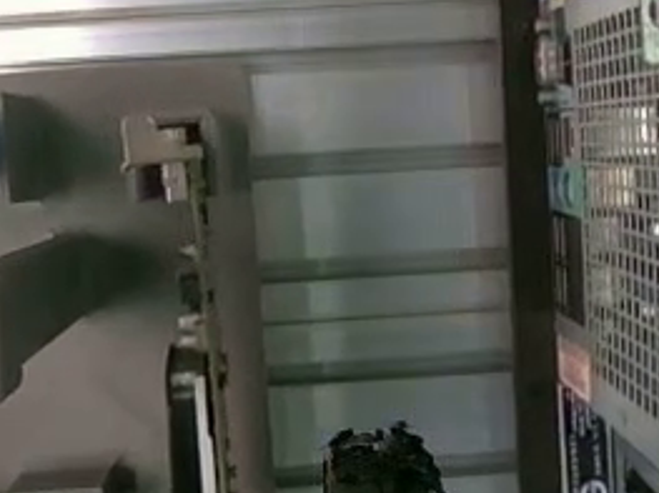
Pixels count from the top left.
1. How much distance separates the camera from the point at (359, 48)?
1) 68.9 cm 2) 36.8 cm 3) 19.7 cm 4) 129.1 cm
2)
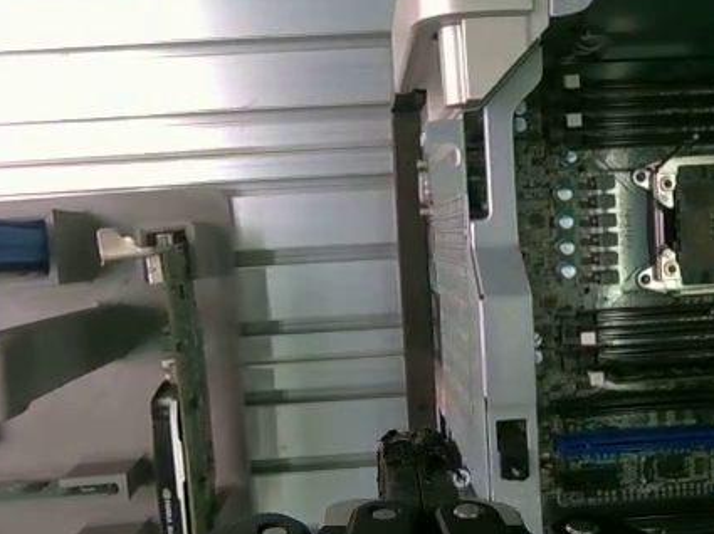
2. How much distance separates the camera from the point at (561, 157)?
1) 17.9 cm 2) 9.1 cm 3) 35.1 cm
3)
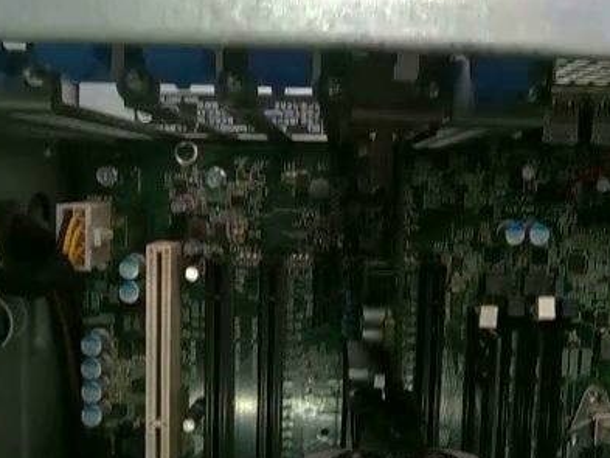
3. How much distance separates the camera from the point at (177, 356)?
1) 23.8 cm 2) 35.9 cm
1)
